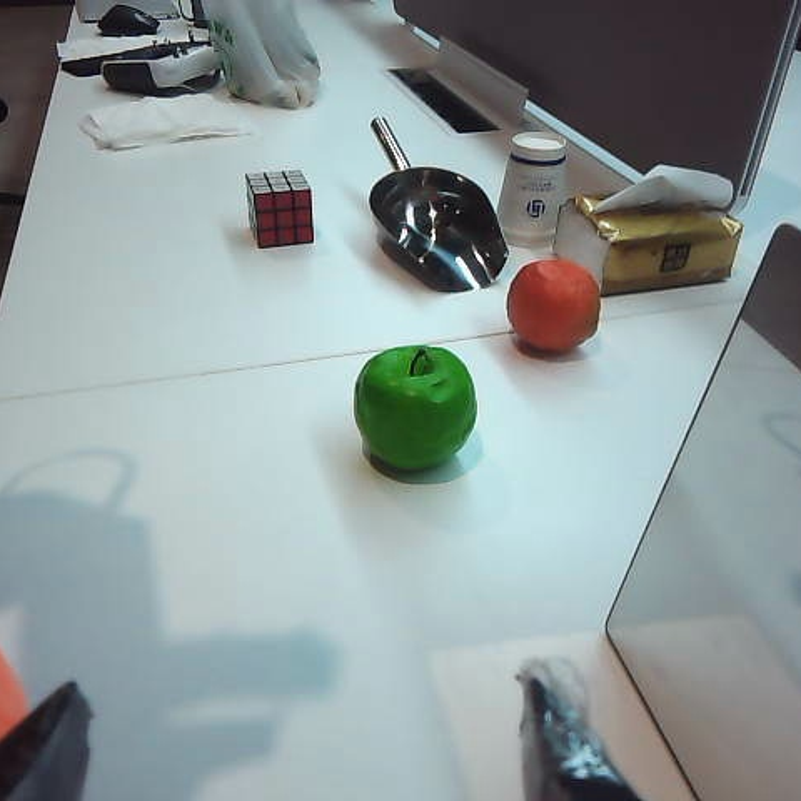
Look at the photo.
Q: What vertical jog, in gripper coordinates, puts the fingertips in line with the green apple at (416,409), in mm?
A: down: 163
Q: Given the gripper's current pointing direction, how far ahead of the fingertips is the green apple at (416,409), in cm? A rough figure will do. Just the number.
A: 32
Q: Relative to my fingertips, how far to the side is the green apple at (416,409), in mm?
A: right: 24
